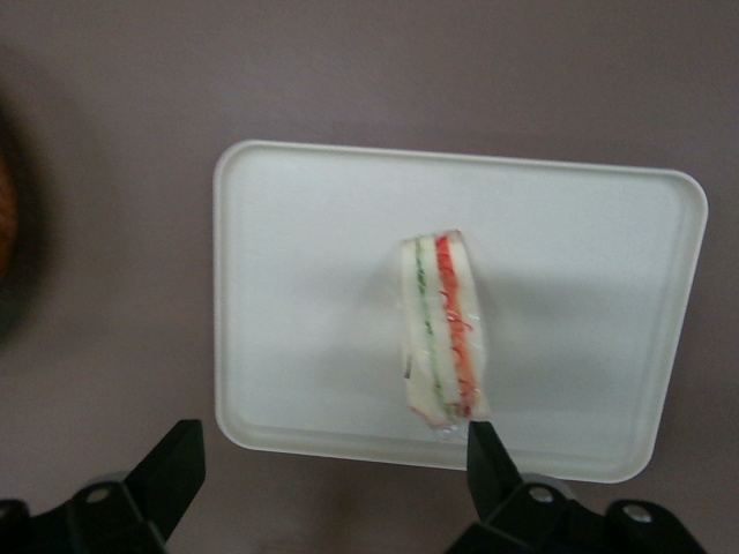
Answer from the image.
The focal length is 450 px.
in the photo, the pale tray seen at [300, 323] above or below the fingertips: above
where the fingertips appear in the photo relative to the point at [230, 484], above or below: above
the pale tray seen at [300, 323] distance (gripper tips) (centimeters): 22.7
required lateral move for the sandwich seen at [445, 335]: right
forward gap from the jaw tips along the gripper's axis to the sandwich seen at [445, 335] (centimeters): 14.9
